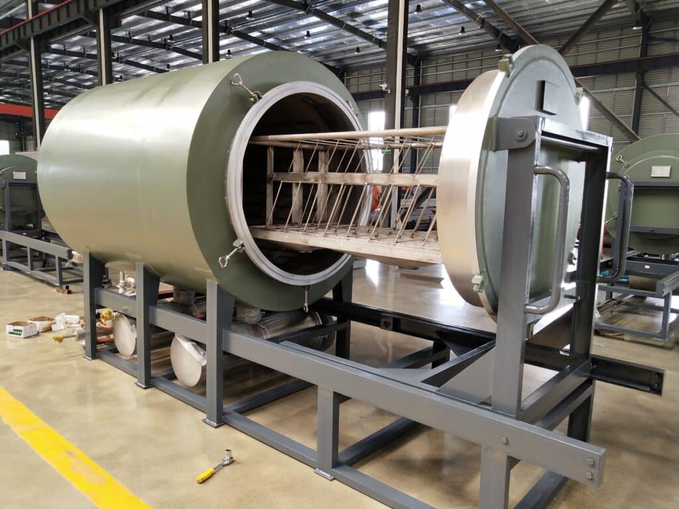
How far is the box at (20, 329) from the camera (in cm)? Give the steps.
Opposite edges: (5, 329), (37, 329)
Physical size ~ 28.3 cm
Size in the image = 37 - 5 = 32 px
Focal length ~ 590 px
Depth = focal length * physical size / size in the image = 590 * 28.3 / 32 = 521.8 cm
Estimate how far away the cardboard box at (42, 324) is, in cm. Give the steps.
Opposite edges: (28, 320), (54, 321)
Physical size ~ 23.3 cm
Size in the image = sqrt((54 - 28)**2 + (321 - 320)**2) = 26 px
Depth = focal length * physical size / size in the image = 590 * 23.3 / 26 = 528.7 cm
